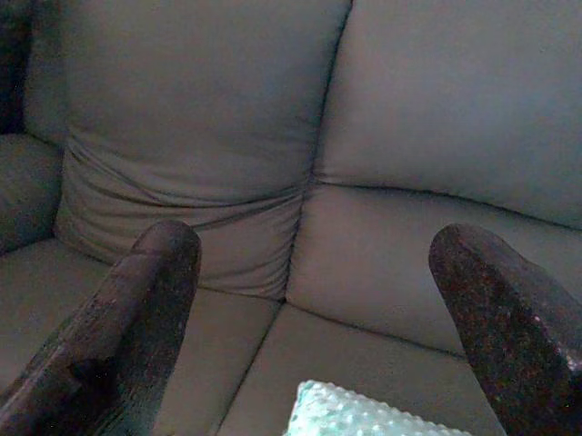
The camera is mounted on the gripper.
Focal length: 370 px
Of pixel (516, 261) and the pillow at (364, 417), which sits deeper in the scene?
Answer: The pillow at (364, 417).
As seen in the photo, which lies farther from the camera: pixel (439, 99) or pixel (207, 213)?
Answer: Pixel (207, 213).
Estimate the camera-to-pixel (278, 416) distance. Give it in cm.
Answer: 51.4 centimeters.
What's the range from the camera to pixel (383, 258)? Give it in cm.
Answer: 64.2 centimeters.
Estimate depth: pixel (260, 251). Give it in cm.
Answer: 70.5 centimeters.
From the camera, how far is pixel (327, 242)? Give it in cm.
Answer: 68.3 centimeters.
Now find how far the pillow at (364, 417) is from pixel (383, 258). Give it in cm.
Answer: 27.8 centimeters.
